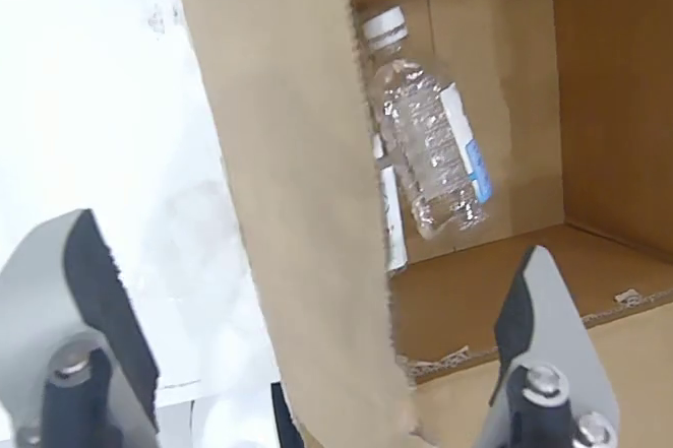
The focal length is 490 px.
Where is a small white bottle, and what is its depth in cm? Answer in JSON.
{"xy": [432, 148], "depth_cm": 36.0}
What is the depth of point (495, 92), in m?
0.41
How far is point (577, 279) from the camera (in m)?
0.35
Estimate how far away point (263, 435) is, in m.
0.77
